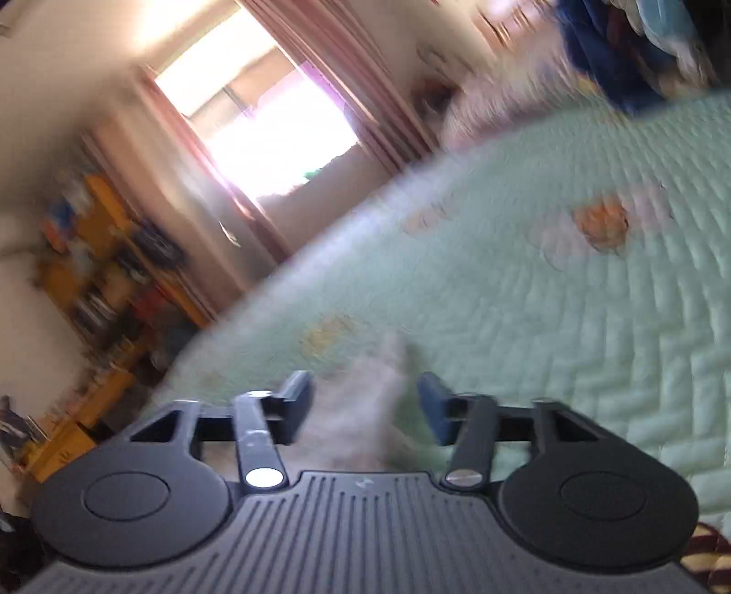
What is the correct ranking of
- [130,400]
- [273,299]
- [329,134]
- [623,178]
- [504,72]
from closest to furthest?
[623,178] → [504,72] → [273,299] → [130,400] → [329,134]

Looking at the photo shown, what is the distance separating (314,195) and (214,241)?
0.77 meters

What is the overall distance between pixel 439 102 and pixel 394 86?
14.05 inches

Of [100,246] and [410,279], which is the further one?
[100,246]

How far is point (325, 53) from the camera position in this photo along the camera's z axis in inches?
77.01

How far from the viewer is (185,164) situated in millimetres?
2025

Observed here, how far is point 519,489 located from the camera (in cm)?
4.9

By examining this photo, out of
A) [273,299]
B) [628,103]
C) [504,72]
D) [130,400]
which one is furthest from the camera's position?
[130,400]

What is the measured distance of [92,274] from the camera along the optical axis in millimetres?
1855

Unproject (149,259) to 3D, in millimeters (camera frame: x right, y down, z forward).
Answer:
(-1433, -252, 1926)

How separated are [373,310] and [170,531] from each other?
1.222 feet

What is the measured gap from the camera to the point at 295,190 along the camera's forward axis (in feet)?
7.63

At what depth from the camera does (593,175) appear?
29.3 centimetres

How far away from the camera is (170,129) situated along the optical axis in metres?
1.94

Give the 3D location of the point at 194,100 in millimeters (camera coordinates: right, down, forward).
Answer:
(-1467, -1683, 2301)

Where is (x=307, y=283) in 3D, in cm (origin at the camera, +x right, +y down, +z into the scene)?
(-15.3, -3.6, 88.0)

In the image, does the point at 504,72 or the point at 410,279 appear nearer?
the point at 410,279

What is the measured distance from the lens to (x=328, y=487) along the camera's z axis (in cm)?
5.4

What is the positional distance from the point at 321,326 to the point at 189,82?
283.1 cm

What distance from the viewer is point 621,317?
0.476 ft

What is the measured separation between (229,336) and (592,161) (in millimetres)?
1091

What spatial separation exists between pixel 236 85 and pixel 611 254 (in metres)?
3.04

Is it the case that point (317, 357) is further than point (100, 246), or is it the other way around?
point (100, 246)
